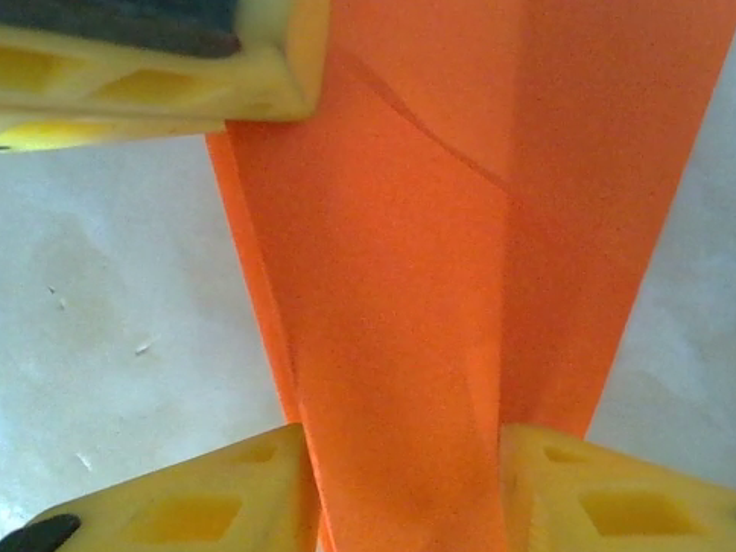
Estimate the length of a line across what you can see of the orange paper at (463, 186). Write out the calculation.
Actual span ≈ 7.0 cm
Endpoints: (298, 125), (649, 255)
Span in pixels = √((649 − 298)² + (255 − 125)²) = 374 px
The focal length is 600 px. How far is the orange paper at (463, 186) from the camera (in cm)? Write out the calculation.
Depth = focal length × actual span ÷ span in pixels = 600 × 7.0 ÷ 374 = 11.2 cm
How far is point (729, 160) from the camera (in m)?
0.119
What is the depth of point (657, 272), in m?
0.113
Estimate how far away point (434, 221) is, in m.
0.108
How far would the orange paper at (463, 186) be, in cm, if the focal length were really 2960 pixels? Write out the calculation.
Depth = focal length × actual span ÷ span in pixels = 2960 × 7.0 ÷ 374 = 55.4 cm
